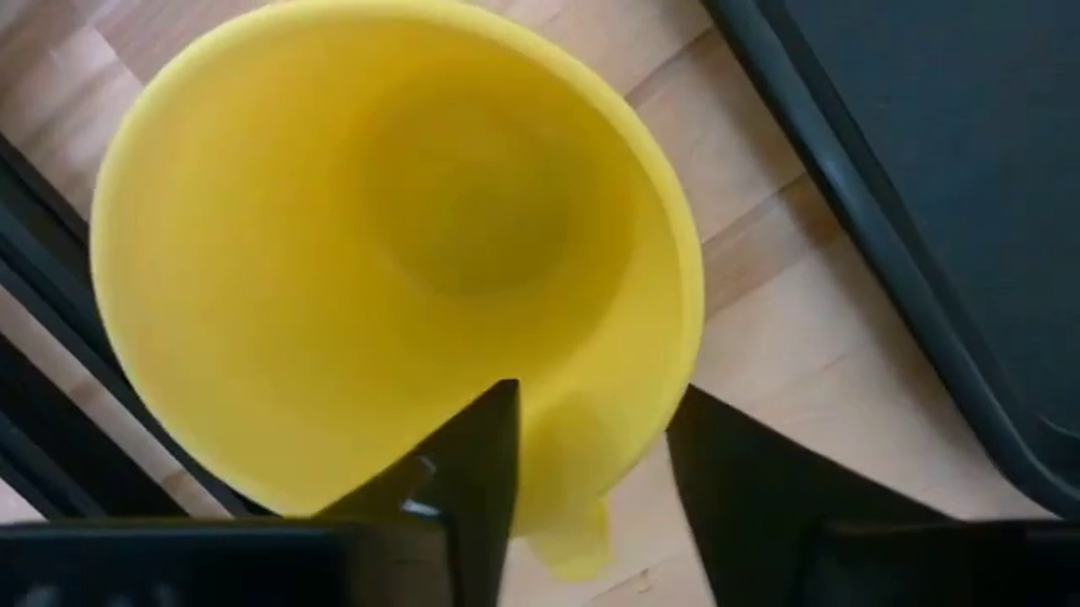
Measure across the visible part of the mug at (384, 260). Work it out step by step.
True span ≈ 9.6 cm
Edge pixels: (95, 194), (700, 334)
Span in pixels = √((700 - 95)² + (334 - 194)²) = 621 px
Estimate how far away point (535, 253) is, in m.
0.16
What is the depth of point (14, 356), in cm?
18.5
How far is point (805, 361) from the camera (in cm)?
17.7
